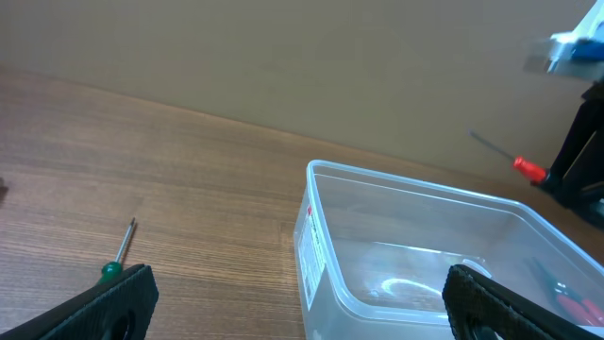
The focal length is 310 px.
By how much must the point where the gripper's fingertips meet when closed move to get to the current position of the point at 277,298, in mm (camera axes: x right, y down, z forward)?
(-22, 86, 191)

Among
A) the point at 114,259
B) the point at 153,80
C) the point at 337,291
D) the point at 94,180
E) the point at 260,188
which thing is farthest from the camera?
the point at 153,80

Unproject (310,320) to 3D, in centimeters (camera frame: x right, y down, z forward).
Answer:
(0.6, 12.7, 26.0)

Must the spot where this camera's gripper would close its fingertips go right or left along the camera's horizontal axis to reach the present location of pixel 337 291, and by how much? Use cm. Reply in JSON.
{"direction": "right", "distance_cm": 2.3}

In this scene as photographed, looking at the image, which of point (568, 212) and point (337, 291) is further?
point (568, 212)

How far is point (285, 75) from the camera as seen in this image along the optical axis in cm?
56.6

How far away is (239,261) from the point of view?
1.020 feet

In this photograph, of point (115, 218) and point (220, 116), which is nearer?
point (115, 218)

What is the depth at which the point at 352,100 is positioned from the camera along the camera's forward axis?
606 millimetres

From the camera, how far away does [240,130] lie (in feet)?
1.852

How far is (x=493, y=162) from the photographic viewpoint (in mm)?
725

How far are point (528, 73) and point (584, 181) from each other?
0.502 meters

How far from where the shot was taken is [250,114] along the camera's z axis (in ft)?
1.964

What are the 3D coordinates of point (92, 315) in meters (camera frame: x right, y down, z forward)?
(-0.047, 0.032, 0.067)

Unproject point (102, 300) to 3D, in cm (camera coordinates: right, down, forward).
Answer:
(-4.7, 3.0, 7.1)

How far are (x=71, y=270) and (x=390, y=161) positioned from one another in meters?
0.565

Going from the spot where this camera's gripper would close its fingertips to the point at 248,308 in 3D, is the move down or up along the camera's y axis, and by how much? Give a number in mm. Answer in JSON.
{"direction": "down", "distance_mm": 88}

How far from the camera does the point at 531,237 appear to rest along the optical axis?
38.2cm

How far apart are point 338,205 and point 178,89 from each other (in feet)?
1.251

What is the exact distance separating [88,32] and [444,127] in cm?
69.3

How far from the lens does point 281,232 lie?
365mm

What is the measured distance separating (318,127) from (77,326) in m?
0.584

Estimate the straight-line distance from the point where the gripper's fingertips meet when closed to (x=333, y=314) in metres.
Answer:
0.129

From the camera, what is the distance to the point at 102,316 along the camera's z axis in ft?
0.231

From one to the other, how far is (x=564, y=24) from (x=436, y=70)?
24.8cm

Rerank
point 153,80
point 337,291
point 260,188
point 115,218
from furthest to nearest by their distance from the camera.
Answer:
point 153,80 > point 260,188 > point 115,218 > point 337,291

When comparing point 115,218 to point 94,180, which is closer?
point 115,218
